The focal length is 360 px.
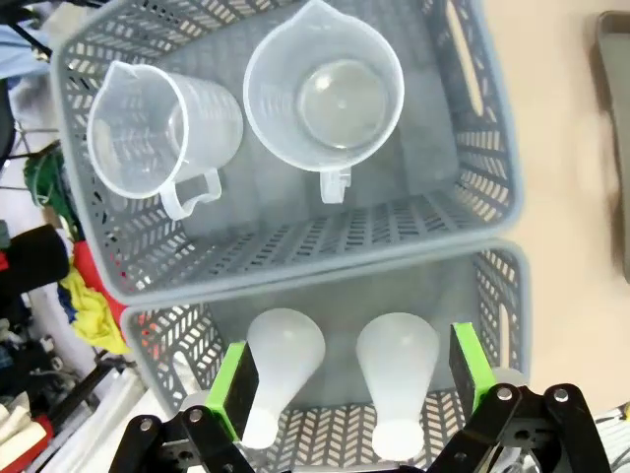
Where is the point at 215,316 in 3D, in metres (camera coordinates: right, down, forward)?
(-0.114, 0.084, 0.384)

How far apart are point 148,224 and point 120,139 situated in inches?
3.33

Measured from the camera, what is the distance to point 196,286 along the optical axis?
0.770 ft

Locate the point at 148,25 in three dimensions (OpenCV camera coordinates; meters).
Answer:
(-0.140, -0.180, 0.235)

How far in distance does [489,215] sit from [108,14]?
0.30 metres

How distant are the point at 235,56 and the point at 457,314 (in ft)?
1.09

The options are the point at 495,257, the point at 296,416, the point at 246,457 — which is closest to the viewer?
the point at 495,257

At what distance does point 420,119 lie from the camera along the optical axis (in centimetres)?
29.2

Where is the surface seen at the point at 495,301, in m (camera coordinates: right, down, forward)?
(0.146, 0.048, 0.265)

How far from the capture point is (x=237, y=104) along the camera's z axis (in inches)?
12.08

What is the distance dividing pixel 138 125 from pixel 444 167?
269 mm

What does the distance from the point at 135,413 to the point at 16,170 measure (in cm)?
135.6

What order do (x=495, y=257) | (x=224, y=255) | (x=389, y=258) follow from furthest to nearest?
(x=224, y=255) > (x=495, y=257) > (x=389, y=258)

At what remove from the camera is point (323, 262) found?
8.43 inches

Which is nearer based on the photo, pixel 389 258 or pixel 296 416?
pixel 389 258

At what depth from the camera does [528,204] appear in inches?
11.88

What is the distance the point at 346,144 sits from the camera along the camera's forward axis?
30.7 cm

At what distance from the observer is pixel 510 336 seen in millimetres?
236

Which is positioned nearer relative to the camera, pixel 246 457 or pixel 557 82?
pixel 557 82

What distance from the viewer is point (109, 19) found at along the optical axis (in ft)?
0.65

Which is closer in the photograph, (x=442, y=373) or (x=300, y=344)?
(x=300, y=344)

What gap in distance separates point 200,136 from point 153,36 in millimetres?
130

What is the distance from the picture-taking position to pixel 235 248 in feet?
1.00
